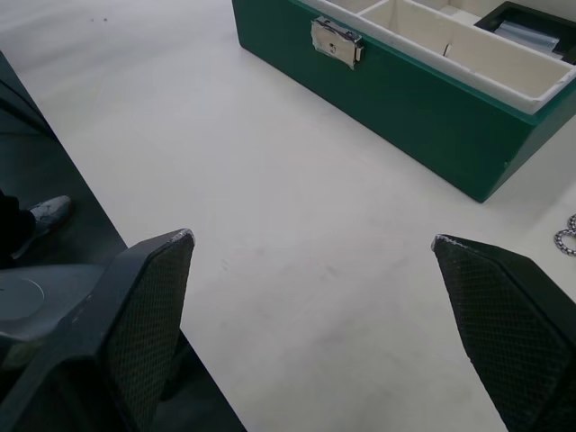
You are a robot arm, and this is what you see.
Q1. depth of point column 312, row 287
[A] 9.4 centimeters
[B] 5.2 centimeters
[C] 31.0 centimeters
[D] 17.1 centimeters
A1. [D] 17.1 centimeters

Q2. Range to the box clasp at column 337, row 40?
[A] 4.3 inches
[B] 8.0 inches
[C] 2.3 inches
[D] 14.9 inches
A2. [B] 8.0 inches

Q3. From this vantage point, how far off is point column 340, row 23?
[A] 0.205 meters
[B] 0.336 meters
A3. [A] 0.205 meters

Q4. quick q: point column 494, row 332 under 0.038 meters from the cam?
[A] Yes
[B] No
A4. [B] No

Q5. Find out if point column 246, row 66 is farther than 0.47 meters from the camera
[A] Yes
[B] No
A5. [B] No

